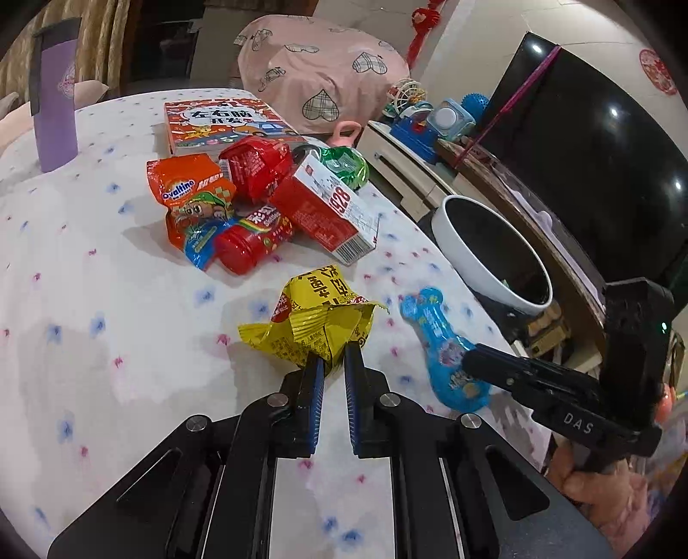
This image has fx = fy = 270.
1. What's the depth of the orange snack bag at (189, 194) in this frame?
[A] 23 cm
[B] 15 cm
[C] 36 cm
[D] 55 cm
[B]
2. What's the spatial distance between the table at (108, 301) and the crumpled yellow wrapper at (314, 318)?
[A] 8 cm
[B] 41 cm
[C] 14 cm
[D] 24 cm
[C]
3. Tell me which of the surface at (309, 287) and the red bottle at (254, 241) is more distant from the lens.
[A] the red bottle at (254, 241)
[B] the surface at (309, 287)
[A]
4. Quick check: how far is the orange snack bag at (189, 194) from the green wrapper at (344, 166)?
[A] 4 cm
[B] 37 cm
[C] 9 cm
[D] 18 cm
[D]
